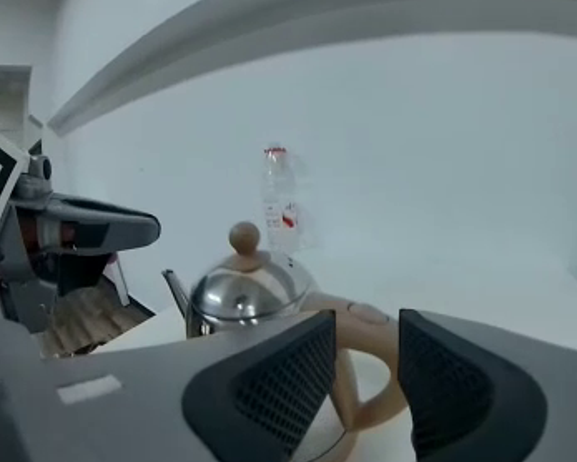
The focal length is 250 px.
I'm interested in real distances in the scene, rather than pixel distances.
I want to know how far the spot at (534,42) is from the spot at (388,77).
34.6 cm

Tell me: the spot at (207,266) or the spot at (534,42), which is nearer the camera?
the spot at (534,42)

How far does the camera sit from the spot at (283,87)?
64.0 cm

How far back from the lens is the spot at (433,130)?
45.6 cm

What's nearer the camera in this picture, the spot at (361,63) or the spot at (175,115)?
the spot at (361,63)

Report the depth value at the spot at (388,77).
47.3 cm

